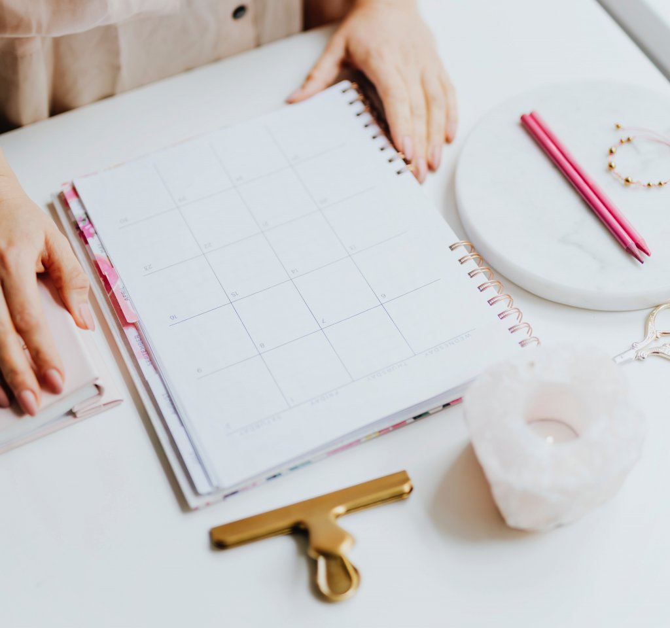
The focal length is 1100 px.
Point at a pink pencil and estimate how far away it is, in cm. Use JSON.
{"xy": [580, 186], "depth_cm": 70.9}
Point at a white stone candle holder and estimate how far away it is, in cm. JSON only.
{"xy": [553, 433], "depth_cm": 60.1}
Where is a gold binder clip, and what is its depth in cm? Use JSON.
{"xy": [320, 530], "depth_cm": 59.5}
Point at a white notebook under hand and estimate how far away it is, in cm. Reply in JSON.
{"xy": [296, 290], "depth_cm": 67.2}
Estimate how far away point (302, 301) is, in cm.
66.7
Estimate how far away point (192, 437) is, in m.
0.621
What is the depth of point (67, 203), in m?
0.725
